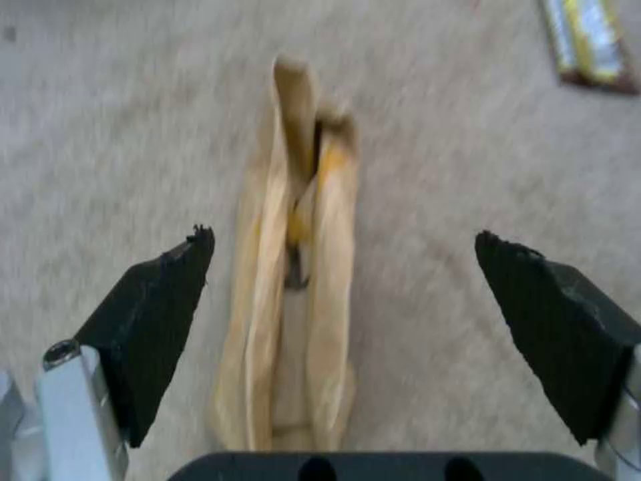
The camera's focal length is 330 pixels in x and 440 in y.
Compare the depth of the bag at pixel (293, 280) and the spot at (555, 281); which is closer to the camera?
The spot at (555, 281)
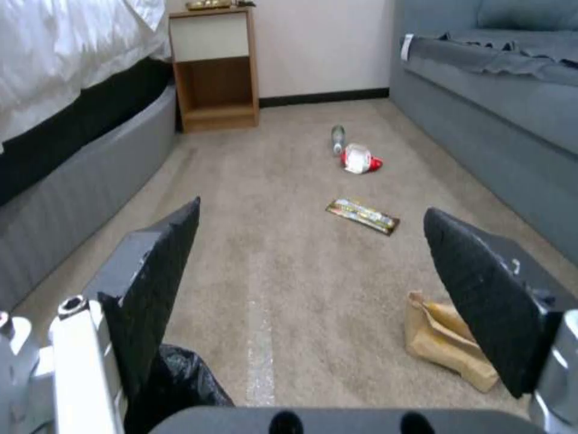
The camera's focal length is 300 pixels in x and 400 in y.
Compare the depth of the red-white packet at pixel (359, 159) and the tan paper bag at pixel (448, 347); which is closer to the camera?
The tan paper bag
